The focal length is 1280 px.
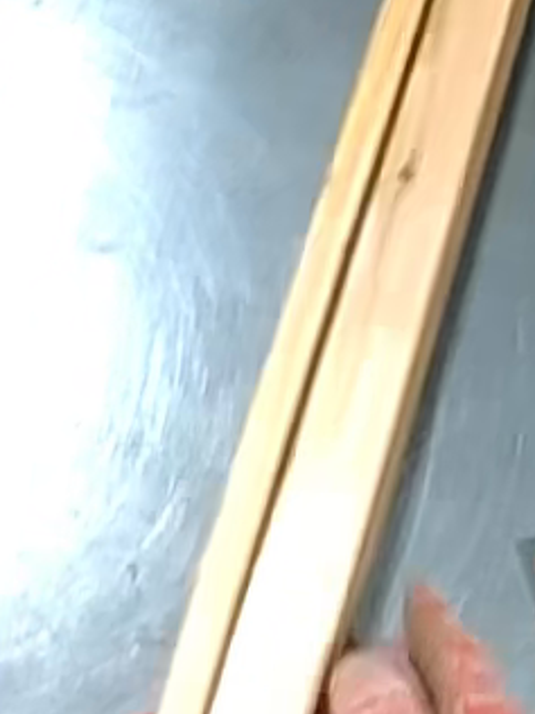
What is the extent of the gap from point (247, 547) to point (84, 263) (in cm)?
16.0

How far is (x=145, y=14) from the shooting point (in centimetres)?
54.6

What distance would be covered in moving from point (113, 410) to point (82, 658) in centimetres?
9.9

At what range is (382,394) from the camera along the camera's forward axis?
1.409ft

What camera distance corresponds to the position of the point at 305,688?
0.39m

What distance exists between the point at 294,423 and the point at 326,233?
0.07 m

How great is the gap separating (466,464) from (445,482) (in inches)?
0.44

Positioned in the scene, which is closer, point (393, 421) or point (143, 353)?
point (393, 421)

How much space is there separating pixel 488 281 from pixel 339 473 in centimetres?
15.3

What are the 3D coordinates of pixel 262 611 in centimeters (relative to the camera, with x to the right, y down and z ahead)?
(-0.1, 8.2, 40.6)

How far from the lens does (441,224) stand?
44.2 cm

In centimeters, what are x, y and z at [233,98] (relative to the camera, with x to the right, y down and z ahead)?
(-1.4, -10.3, 53.6)

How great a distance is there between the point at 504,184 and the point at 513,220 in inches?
0.63

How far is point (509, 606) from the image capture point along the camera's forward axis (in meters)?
0.51

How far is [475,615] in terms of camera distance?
0.50 meters

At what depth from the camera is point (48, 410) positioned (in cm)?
50.8

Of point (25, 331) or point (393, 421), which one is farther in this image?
point (25, 331)

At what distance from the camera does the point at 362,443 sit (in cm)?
42.4

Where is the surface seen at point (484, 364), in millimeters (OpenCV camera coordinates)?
(88, 4, 529)

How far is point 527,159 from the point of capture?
1.826ft
